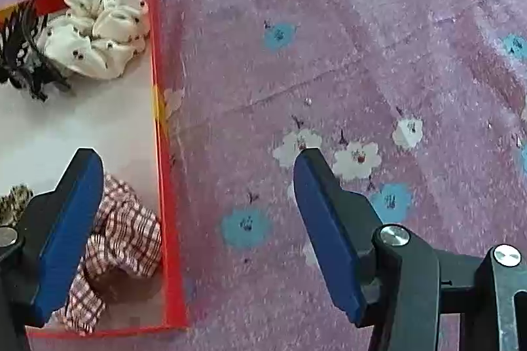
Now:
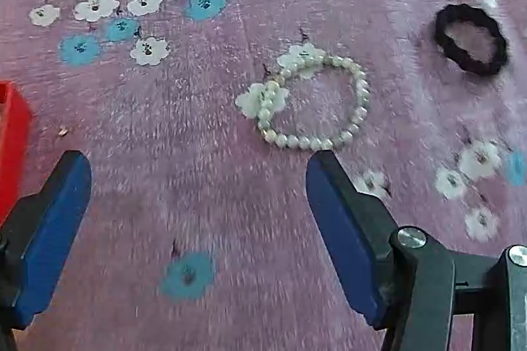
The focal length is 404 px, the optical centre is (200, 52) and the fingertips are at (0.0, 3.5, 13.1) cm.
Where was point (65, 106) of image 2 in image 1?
out of view
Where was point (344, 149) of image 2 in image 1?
out of view
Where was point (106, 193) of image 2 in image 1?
[217, 11]
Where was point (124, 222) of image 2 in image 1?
[232, 20]
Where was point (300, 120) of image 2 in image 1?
out of view
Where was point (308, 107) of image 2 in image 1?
out of view
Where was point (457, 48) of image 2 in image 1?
out of view
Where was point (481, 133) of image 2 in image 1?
out of view
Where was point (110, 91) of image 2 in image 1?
out of view
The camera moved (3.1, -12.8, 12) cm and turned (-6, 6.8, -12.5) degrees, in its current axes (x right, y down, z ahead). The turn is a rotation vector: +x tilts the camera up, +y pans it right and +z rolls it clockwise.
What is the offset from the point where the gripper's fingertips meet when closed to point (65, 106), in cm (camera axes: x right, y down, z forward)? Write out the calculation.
In image 1: out of view, so can't triangulate
Depth by eye ≈ 20.6 cm
Right of the camera ≈ -7.2 cm
Down from the camera ≈ 2.9 cm
Offset = (right, down, depth) - fingertips = (-7.2, 2.9, 20.6) - (0.0, 3.5, 13.1) = (-7.2, -0.6, 7.5) cm
If I closed now, would that point be between the fingertips? no
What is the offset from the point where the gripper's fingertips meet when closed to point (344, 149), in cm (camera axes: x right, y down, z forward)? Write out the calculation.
In image 1: out of view, so can't triangulate
Depth by eye ≈ 18.6 cm
Right of the camera ≈ 7.1 cm
Down from the camera ≈ 4.8 cm
Offset = (right, down, depth) - fingertips = (7.1, 4.8, 18.6) - (0.0, 3.5, 13.1) = (7.1, 1.3, 5.5) cm
If I closed now, would that point be between the fingertips? no
